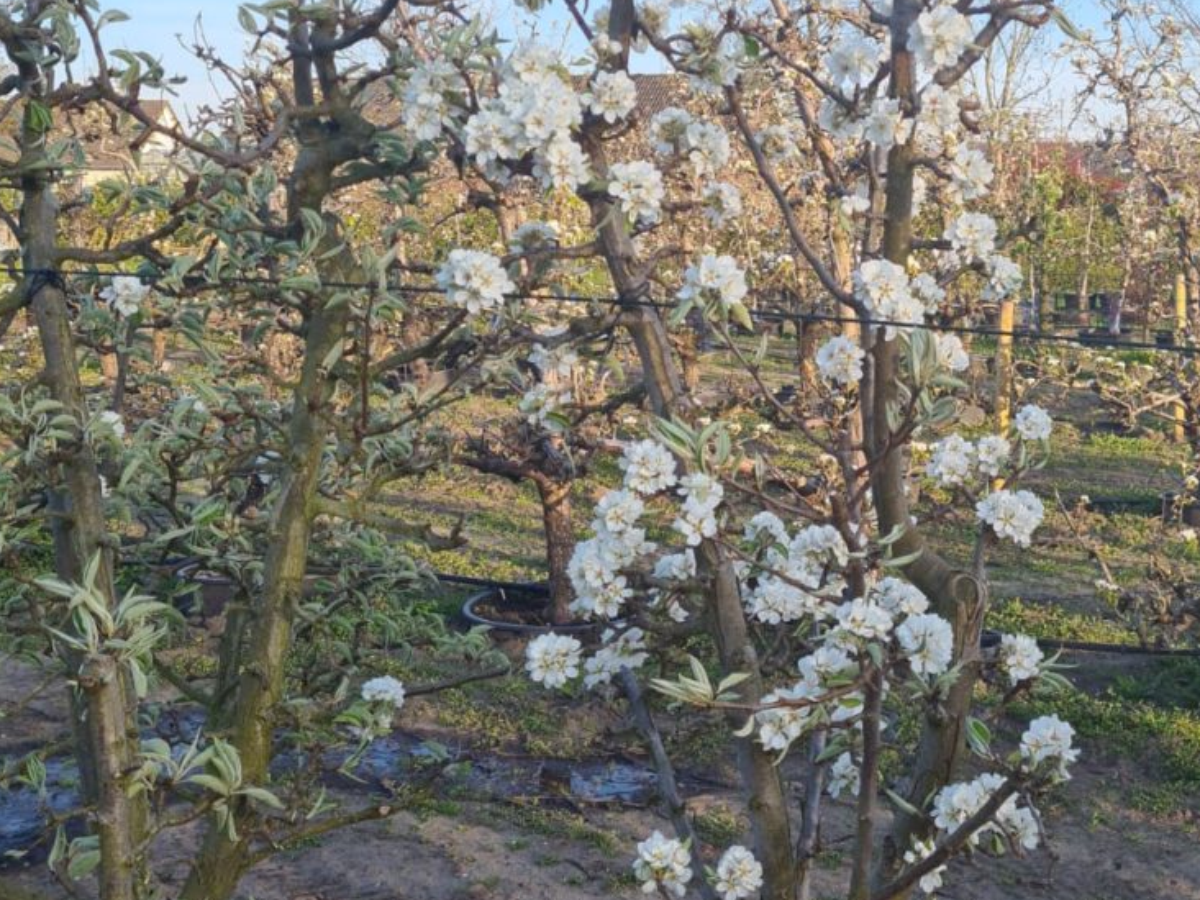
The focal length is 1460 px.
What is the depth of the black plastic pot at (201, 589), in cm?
714.5
